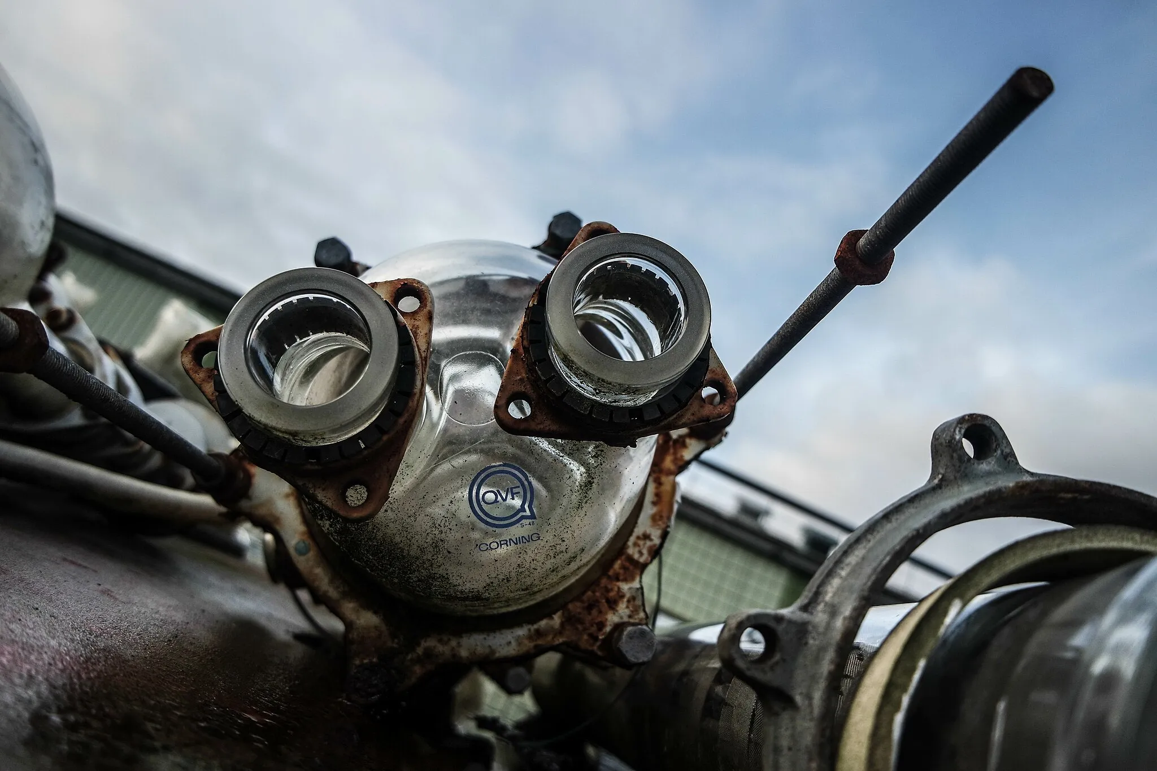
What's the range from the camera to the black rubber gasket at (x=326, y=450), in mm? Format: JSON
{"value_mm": 376}
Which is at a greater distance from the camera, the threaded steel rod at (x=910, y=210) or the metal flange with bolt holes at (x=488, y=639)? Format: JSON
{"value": "metal flange with bolt holes"}
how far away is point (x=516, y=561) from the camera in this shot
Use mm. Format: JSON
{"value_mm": 437}
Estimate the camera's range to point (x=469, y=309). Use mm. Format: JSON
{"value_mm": 457}
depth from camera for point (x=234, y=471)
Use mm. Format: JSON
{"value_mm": 493}
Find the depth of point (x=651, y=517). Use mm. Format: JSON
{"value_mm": 502}
